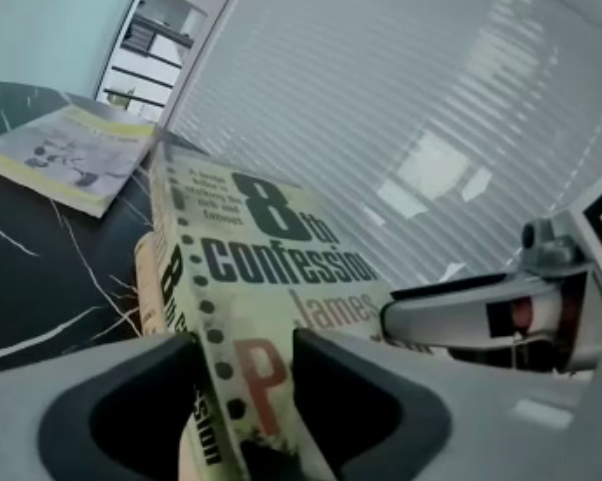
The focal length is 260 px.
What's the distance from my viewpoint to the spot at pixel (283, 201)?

approx. 21.7 centimetres

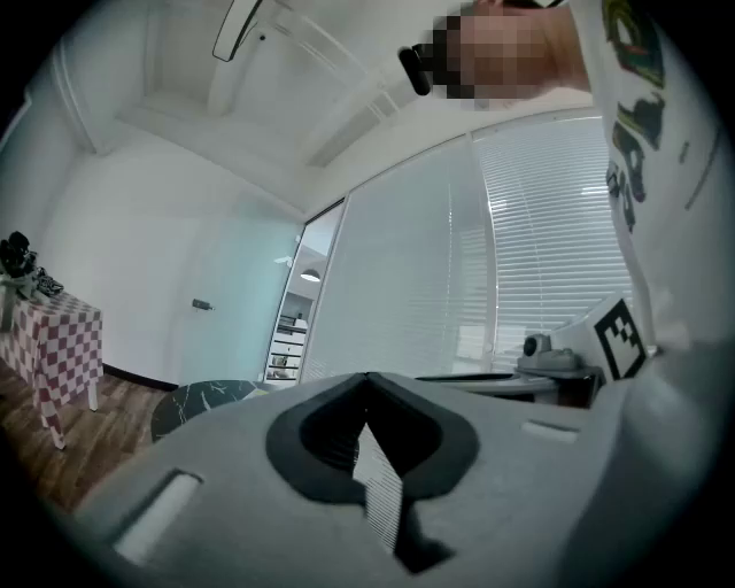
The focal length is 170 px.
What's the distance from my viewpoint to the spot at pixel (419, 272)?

approx. 81.1 centimetres

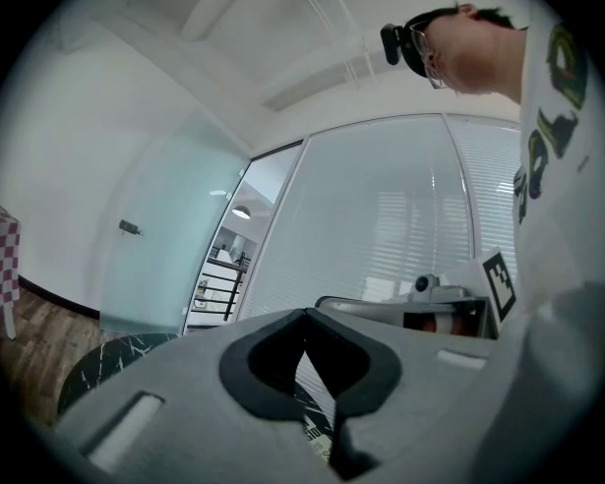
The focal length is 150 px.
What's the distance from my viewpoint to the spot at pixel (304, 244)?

approx. 95.2 centimetres

